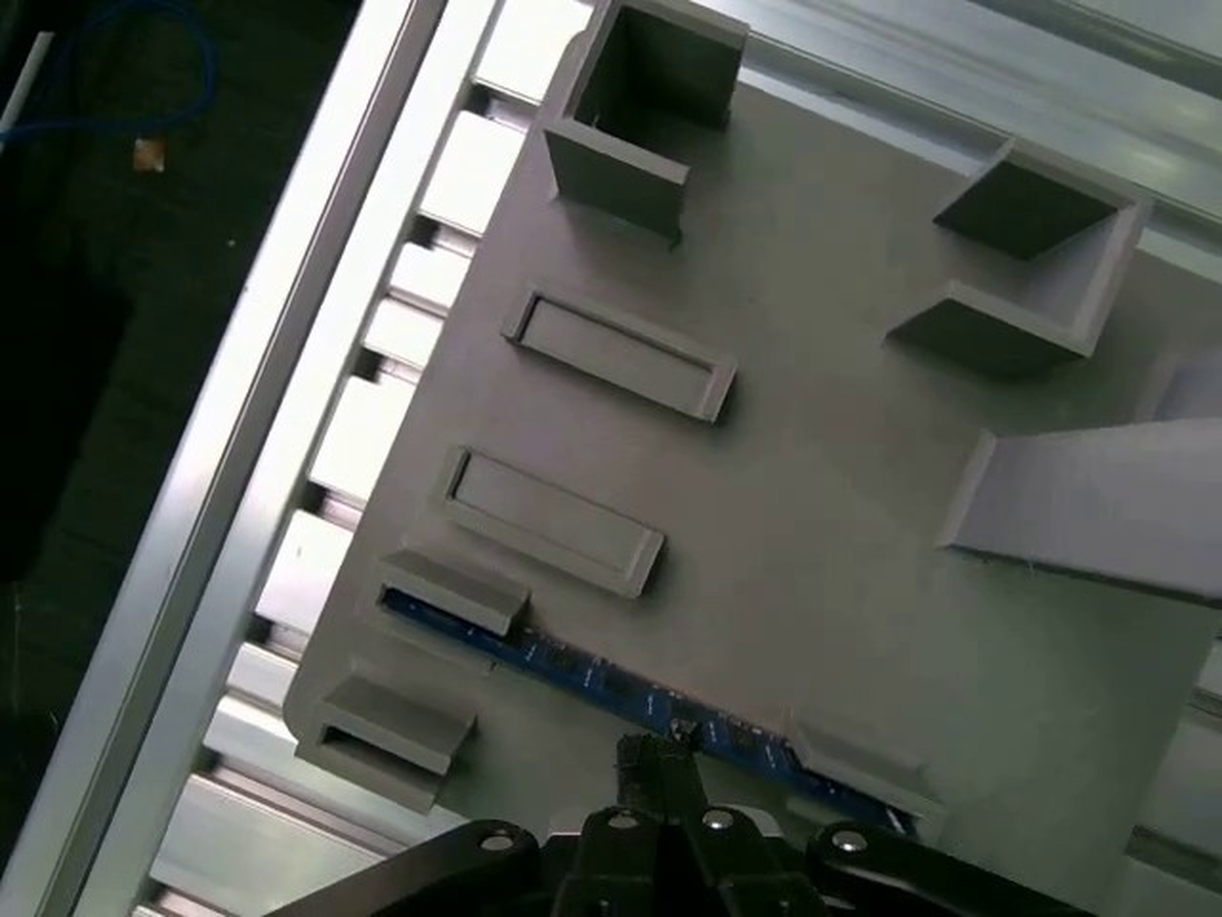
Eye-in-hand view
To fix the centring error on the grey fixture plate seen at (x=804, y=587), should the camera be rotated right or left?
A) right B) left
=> A)
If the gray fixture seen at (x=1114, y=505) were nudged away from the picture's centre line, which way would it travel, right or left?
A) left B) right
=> B)
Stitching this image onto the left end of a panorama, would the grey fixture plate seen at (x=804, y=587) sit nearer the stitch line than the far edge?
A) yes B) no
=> A)
